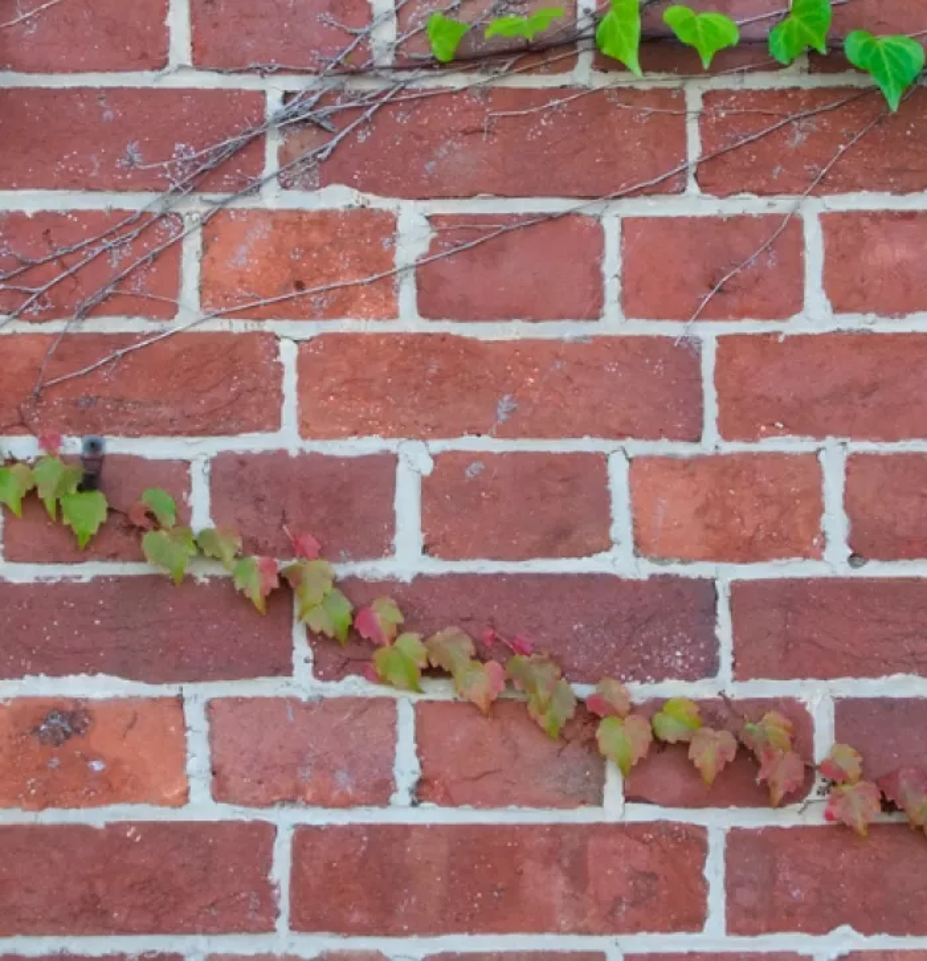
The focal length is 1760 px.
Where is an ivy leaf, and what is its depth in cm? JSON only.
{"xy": [886, 61], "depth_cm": 90.8}
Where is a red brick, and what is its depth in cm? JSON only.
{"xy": [497, 878], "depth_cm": 93.0}
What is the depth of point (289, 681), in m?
0.934
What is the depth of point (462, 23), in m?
0.942
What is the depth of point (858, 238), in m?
0.935
